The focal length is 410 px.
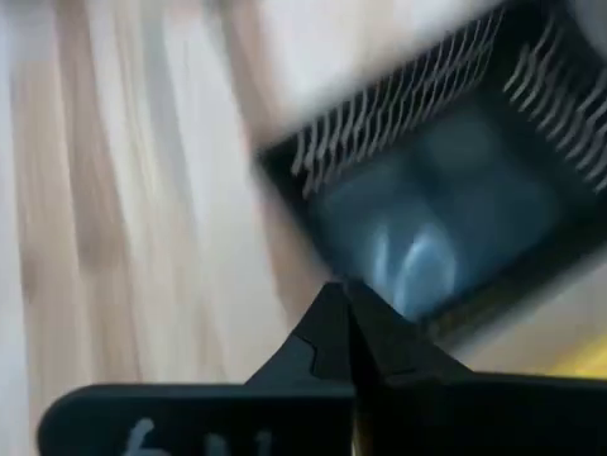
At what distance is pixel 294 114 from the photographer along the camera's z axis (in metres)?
0.286

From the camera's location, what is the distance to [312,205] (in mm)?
265

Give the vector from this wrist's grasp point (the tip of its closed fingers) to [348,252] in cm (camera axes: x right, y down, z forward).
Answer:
(1.9, -0.4, 14.6)

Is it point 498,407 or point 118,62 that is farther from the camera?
point 118,62

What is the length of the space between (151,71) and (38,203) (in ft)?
0.414

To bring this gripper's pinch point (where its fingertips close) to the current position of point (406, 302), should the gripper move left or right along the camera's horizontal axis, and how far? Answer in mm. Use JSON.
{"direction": "right", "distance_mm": 52}

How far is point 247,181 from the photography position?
0.279 metres

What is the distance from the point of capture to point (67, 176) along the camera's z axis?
0.958 feet

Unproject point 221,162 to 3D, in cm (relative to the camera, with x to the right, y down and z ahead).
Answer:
(-5.7, -4.5, 28.4)

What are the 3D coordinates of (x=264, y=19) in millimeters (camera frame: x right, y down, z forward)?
(-29, -156, 306)

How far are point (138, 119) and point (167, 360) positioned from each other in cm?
17.1

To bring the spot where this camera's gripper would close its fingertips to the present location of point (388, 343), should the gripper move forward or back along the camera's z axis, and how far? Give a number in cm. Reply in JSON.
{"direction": "back", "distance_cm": 3.9}

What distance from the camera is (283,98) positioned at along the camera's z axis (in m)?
0.290

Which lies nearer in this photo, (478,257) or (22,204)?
(478,257)

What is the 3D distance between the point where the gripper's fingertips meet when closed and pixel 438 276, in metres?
0.153

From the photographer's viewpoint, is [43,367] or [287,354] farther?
[43,367]

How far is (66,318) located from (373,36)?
289mm

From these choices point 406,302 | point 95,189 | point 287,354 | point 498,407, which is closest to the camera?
point 498,407

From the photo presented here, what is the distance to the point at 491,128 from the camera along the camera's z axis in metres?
0.263

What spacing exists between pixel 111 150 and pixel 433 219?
22.8 cm

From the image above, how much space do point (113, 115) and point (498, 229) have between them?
0.908ft

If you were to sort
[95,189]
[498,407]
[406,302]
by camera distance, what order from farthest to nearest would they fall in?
[95,189]
[406,302]
[498,407]

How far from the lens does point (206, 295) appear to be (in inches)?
10.41

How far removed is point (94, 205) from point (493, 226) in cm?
26.5

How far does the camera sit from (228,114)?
0.291m

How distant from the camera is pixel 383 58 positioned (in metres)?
0.289

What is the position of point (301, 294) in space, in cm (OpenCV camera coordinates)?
(-0.1, 4.2, 25.9)
